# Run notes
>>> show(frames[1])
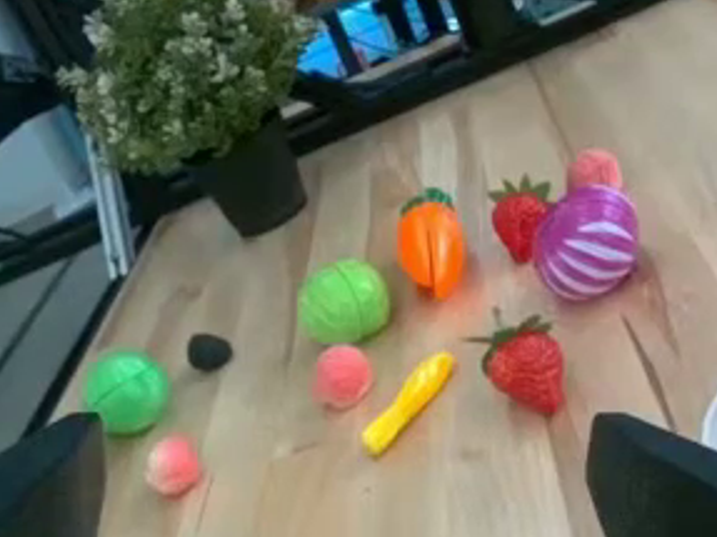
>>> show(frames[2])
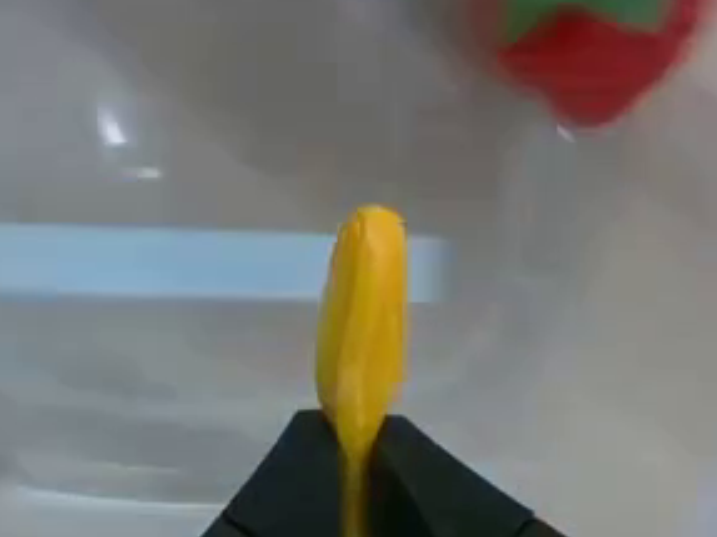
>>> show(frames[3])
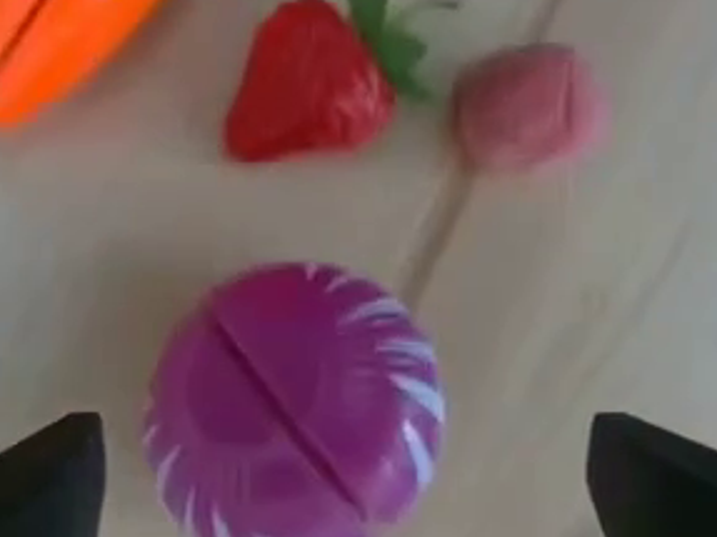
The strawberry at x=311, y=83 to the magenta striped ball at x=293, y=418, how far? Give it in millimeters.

65mm

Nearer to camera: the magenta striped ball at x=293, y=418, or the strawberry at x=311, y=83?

The magenta striped ball

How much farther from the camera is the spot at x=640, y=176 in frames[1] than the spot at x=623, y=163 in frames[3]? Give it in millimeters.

264mm

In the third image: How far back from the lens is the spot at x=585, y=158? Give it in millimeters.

202mm

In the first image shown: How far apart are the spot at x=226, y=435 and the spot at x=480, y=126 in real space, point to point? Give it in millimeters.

326mm

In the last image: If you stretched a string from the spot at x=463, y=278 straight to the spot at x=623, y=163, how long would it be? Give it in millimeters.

51mm

